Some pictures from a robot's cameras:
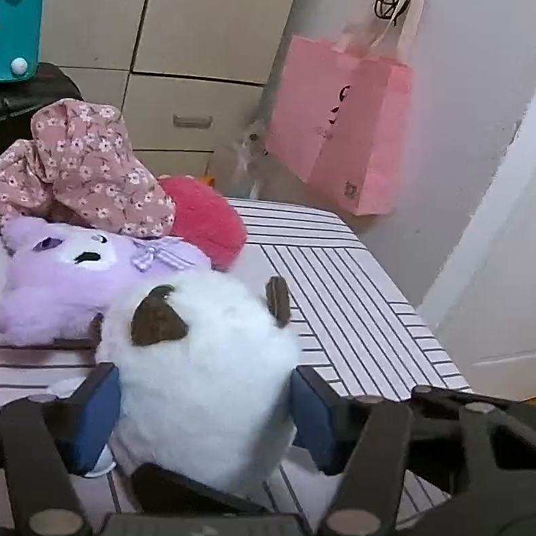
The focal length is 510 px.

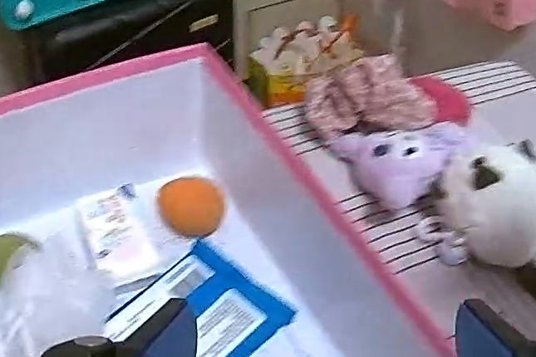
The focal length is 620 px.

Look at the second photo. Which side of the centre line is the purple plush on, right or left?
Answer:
right
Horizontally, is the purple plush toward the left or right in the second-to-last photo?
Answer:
left
